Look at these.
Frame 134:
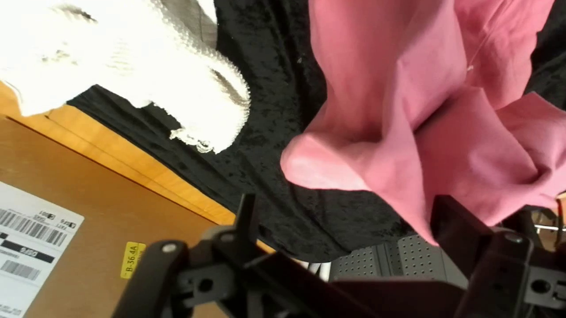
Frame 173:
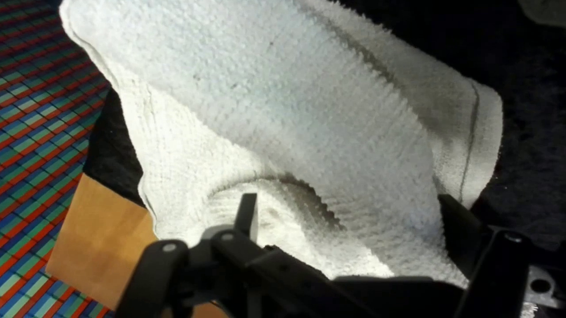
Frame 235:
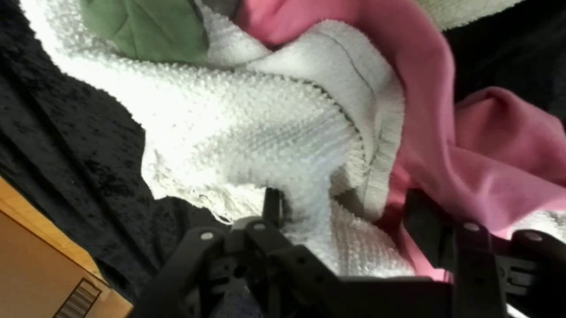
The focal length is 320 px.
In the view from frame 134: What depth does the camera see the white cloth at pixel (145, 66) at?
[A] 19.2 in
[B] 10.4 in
[B]
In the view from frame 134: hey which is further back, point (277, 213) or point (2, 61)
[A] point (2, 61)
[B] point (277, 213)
[B]
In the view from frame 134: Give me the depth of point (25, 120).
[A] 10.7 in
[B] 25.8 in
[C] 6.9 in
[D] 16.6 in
[D]
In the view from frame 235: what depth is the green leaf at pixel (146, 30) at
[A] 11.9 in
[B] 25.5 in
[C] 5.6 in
[C]
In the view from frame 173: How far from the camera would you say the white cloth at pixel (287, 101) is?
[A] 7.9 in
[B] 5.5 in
[B]
